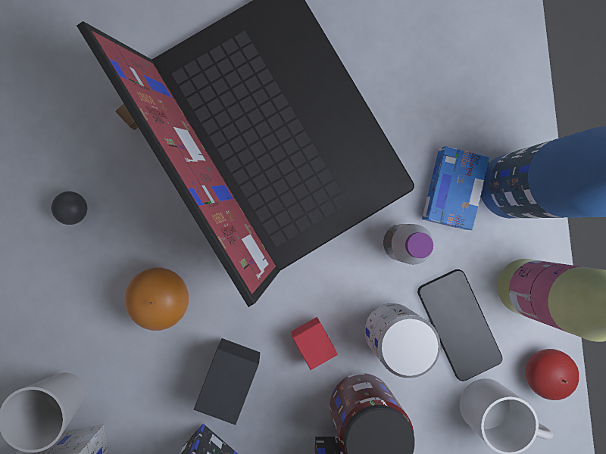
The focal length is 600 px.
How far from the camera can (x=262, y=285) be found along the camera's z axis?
0.656 metres

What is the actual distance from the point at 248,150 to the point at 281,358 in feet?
0.916

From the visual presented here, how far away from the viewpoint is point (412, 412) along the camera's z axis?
0.805 meters

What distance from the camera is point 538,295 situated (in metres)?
0.683

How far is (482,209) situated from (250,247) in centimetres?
32.5

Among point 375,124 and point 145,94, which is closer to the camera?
point 145,94

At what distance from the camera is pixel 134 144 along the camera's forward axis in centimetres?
78.5

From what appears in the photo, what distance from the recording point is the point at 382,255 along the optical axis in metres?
0.802

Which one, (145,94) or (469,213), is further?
(469,213)

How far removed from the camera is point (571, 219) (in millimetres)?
1656

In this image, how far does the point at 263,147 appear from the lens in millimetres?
780

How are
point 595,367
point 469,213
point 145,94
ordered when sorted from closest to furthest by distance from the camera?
point 145,94 → point 469,213 → point 595,367

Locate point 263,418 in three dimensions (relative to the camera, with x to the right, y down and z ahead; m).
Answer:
(-0.052, 0.256, 0.796)

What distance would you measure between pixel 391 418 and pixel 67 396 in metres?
0.378

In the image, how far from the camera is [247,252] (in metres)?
0.673

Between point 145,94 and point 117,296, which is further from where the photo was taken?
point 117,296

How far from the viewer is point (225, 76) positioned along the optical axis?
30.58 inches

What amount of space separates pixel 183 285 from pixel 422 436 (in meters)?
0.379

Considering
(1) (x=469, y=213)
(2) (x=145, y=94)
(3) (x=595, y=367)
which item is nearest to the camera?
(2) (x=145, y=94)

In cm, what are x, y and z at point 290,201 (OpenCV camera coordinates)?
(-1.6, -3.3, 78.2)

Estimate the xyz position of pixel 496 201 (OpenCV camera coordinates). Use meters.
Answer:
(0.247, -0.032, 0.761)

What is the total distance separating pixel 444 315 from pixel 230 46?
453 mm

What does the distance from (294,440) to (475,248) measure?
355 millimetres
